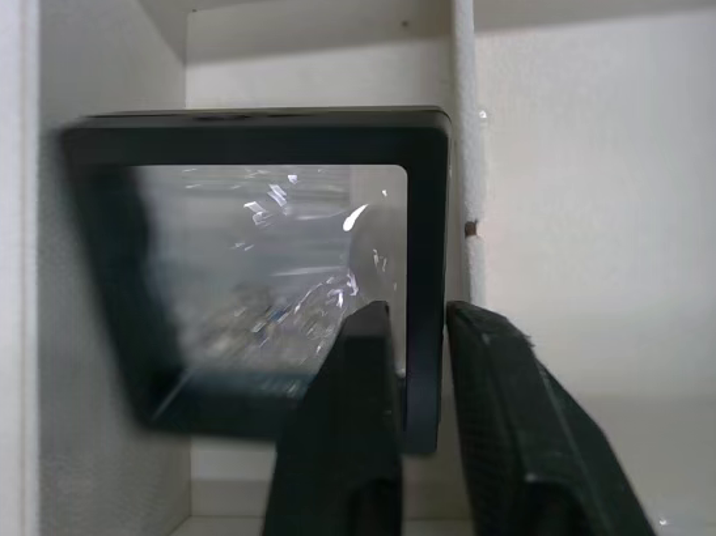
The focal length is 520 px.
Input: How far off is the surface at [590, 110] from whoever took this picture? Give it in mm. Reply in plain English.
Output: Looks like 124 mm.
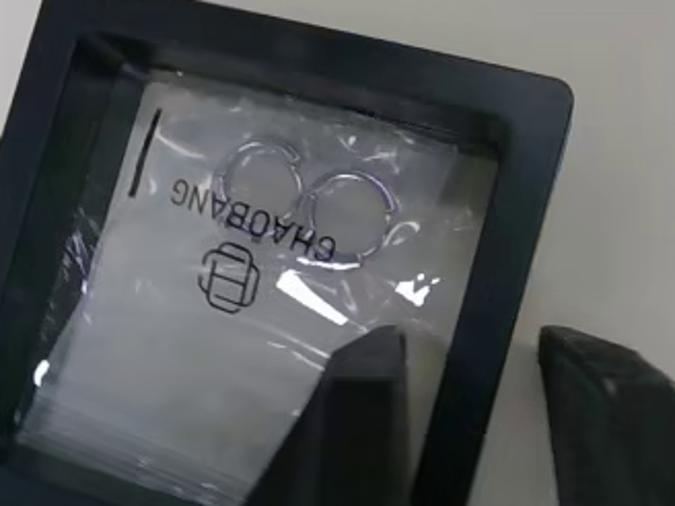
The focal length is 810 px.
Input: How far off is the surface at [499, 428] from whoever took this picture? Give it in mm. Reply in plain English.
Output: Looks like 101 mm.
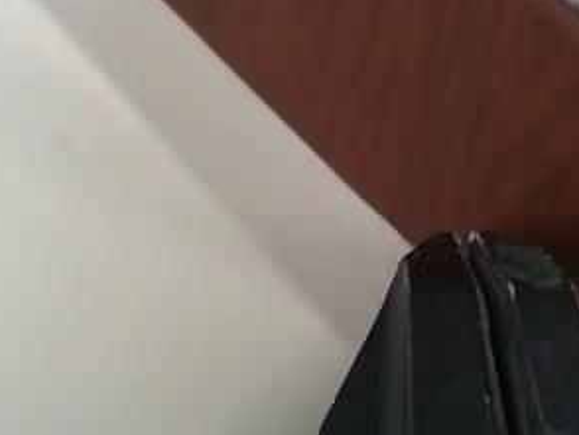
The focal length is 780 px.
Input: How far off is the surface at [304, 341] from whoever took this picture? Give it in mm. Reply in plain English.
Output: Looks like 107 mm.
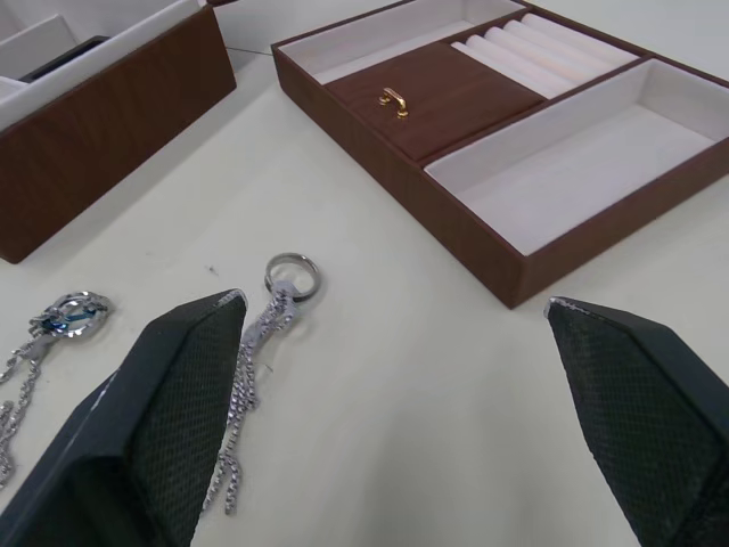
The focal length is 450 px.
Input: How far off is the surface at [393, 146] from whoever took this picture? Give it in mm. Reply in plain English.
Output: Looks like 198 mm.
